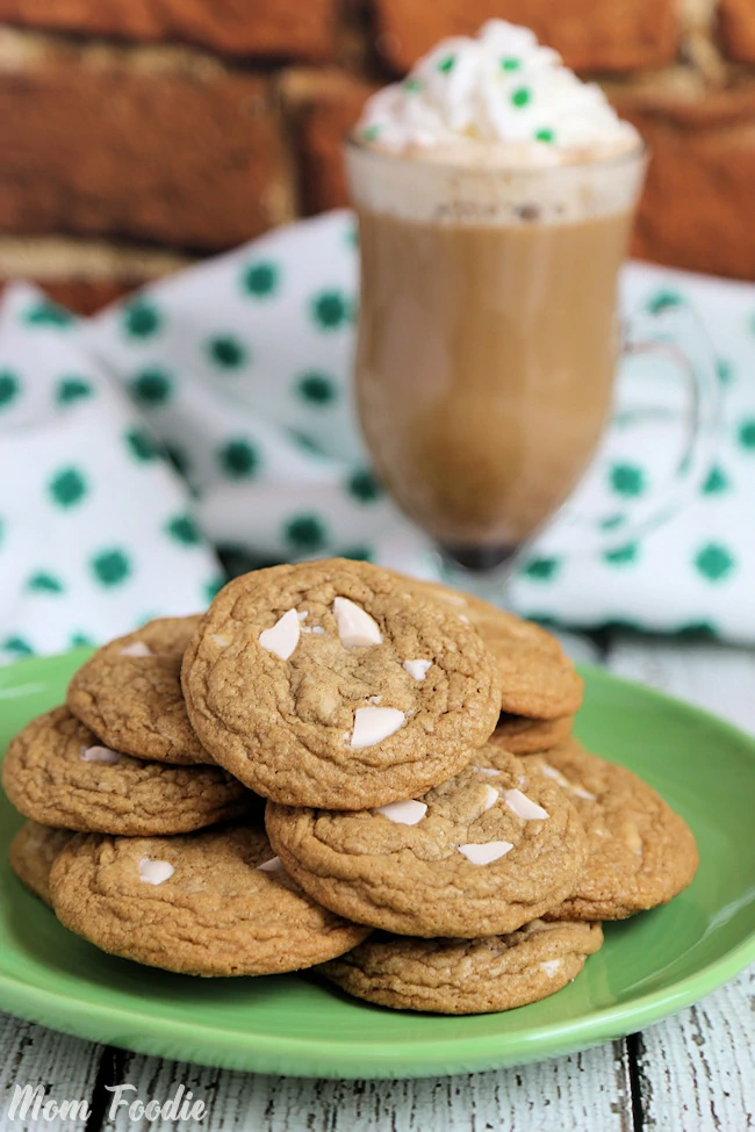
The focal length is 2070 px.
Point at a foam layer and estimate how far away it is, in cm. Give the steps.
Position in the image: (493, 190)
Edge pixels: (351, 186), (639, 190)
Span in the image = sqrt((639 - 351)**2 + (190 - 186)**2) = 288 px
True span ~ 8.4 cm
Depth = focal length * true span / span in the image = 2070 * 8.4 / 288 = 60.4 cm
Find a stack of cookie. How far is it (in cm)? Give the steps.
Position in the image: (343, 797)
Edge pixels: (8, 759), (691, 838)
Span in the image = sqrt((691 - 8)**2 + (838 - 759)**2) = 688 px
True span ~ 15.3 cm
Depth = focal length * true span / span in the image = 2070 * 15.3 / 688 = 46.0 cm
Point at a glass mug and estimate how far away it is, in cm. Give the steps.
Position in the image: (496, 341)
Edge pixels: (486, 167), (507, 571)
Span in the image = sqrt((507 - 486)**2 + (571 - 167)**2) = 405 px
True span ~ 12.4 cm
Depth = focal length * true span / span in the image = 2070 * 12.4 / 405 = 63.4 cm
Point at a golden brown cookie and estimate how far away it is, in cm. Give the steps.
Position in the image: (194, 905)
Edge pixels: (50, 877), (364, 937)
Span in the image = sqrt((364 - 50)**2 + (937 - 877)**2) = 320 px
True span ~ 6.9 cm
Depth = focal length * true span / span in the image = 2070 * 6.9 / 320 = 44.6 cm
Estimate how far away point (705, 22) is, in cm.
76.5
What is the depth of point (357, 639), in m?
0.480
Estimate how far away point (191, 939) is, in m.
0.440
